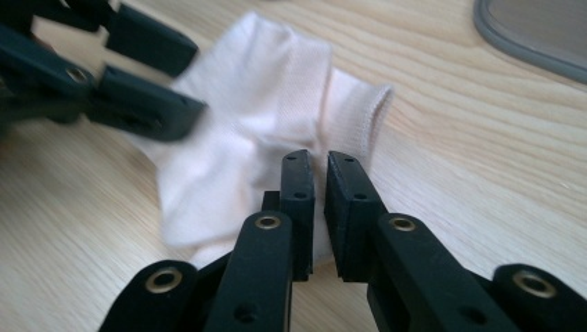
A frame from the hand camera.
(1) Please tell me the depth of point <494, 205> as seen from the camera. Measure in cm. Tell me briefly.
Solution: 12 centimeters from the camera.
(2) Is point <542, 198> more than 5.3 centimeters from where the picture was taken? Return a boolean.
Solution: True
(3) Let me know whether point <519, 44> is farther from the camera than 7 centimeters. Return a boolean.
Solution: True
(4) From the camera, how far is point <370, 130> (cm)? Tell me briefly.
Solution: 11 centimeters from the camera.
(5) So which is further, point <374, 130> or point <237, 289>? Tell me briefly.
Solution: Looks like point <374, 130>.
